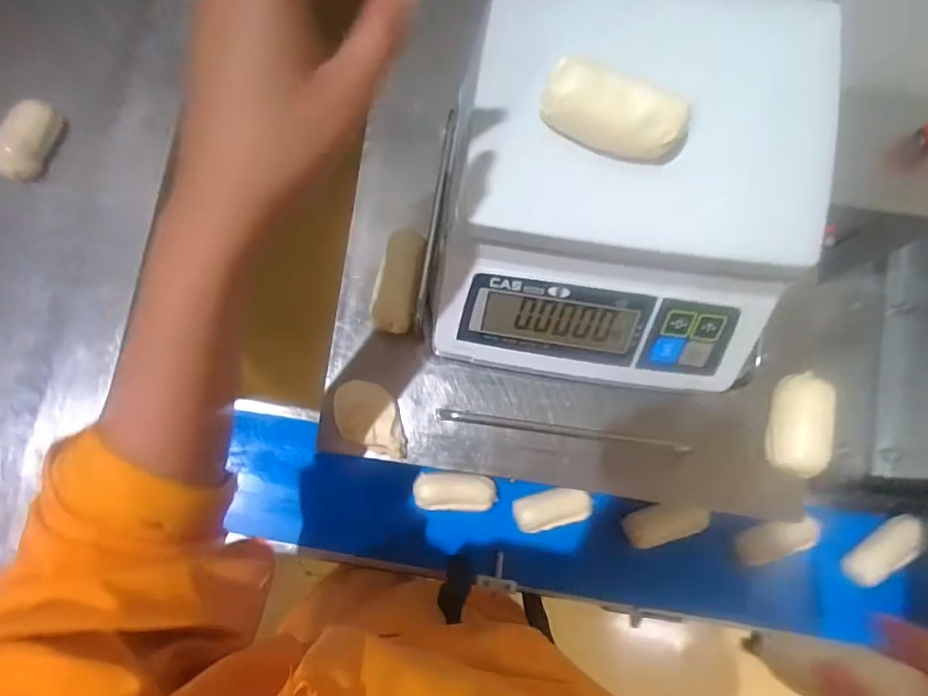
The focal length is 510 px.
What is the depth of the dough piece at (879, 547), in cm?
61.6
